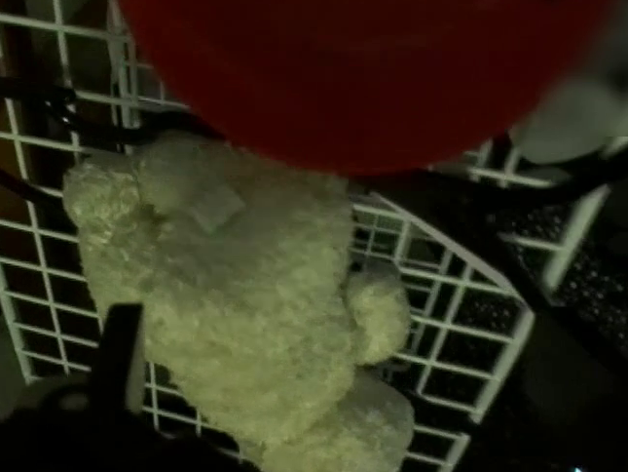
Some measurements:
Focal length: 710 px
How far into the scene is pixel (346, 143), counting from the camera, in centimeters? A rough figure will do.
About 20 cm.
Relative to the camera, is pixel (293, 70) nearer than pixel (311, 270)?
Yes.
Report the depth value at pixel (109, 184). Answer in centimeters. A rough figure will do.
About 24 cm.
